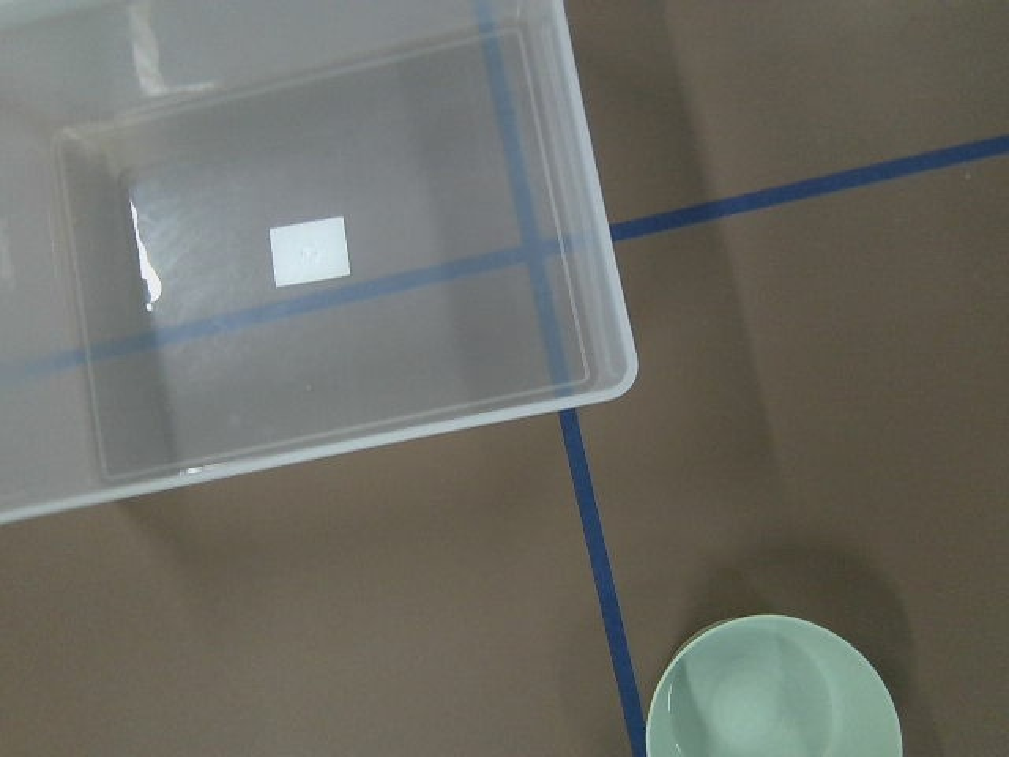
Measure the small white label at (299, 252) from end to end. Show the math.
Actual size ≈ 4.5 cm
Edges: (272, 257), (347, 246)
Size in pixels = √((347 − 272)² + (257 − 246)²) = 76 px
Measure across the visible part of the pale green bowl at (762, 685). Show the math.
Actual size ≈ 10.8 cm
Edges: (659, 686), (883, 686)
Size in pixels = 883 − 659 = 224 px
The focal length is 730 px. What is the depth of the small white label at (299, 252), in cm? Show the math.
Depth = focal length × actual size ÷ size in pixels = 730 × 4.5 ÷ 76 = 43.2 cm
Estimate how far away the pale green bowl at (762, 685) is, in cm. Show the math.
Depth = focal length × actual size ÷ size in pixels = 730 × 10.8 ÷ 224 = 35.2 cm
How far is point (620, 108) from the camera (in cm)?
42.0
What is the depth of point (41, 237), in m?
0.427
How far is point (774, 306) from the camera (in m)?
0.404
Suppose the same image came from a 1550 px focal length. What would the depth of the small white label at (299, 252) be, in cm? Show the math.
Depth = focal length × actual size ÷ size in pixels = 1550 × 4.5 ÷ 76 = 91.8 cm
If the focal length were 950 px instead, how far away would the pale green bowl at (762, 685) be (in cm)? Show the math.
Depth = focal length × actual size ÷ size in pixels = 950 × 10.8 ÷ 224 = 45.8 cm
